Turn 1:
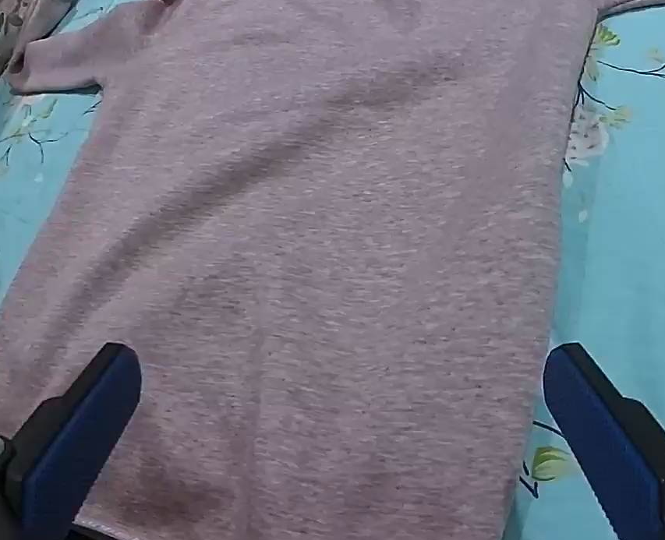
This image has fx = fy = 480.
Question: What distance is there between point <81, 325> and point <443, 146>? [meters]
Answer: 0.230

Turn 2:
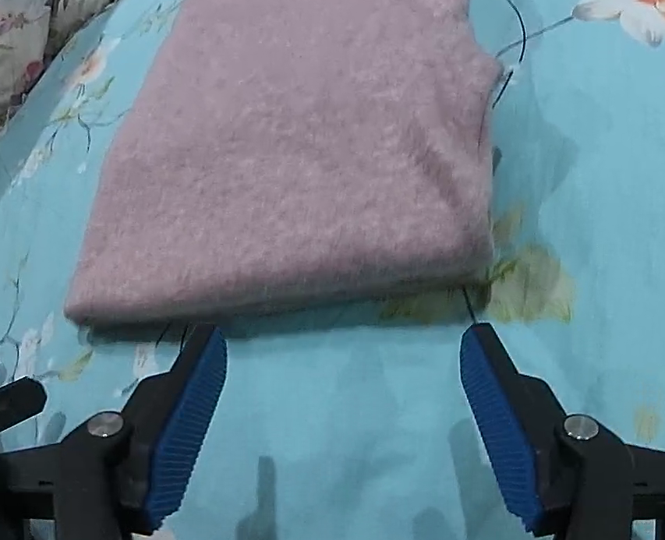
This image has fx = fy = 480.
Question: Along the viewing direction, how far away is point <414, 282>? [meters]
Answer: 0.185

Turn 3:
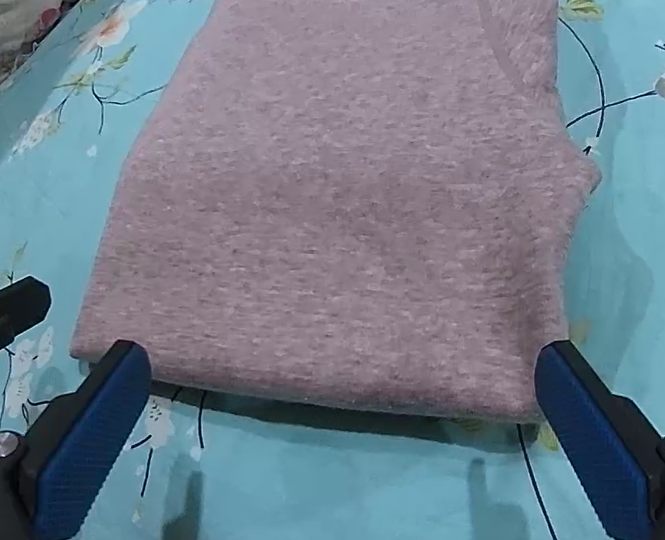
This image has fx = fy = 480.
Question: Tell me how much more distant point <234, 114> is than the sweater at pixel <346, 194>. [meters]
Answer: 0.037

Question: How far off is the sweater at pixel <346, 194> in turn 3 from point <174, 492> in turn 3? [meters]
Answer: 0.161

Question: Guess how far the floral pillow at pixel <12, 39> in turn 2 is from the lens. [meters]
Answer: 0.537

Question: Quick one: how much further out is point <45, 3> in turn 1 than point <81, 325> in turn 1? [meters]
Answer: 0.356

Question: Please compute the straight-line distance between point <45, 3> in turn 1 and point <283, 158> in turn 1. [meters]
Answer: 0.689

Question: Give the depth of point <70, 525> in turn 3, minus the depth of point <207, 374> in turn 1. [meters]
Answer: -0.143

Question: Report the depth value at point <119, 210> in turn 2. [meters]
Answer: 0.249

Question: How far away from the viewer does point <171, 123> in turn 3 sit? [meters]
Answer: 0.253

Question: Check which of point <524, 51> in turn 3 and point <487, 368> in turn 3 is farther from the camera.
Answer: point <524, 51> in turn 3

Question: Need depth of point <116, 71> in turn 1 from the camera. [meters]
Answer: 0.411

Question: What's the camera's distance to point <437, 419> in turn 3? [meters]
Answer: 0.182

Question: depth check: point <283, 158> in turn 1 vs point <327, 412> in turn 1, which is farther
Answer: point <283, 158> in turn 1

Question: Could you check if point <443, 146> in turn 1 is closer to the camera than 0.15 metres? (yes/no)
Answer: no

